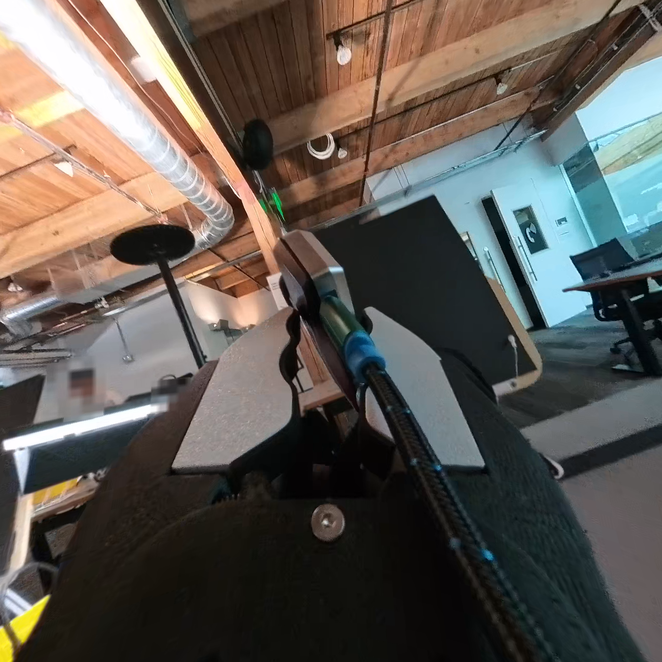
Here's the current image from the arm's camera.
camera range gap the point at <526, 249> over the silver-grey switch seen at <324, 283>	14.5 feet
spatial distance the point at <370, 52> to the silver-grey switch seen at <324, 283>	12.0 feet
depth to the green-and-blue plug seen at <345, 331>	0.3 feet
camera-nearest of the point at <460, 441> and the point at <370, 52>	the point at <460, 441>
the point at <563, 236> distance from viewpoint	15.3 feet
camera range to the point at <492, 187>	15.5 feet
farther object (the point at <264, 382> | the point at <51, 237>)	the point at <51, 237>
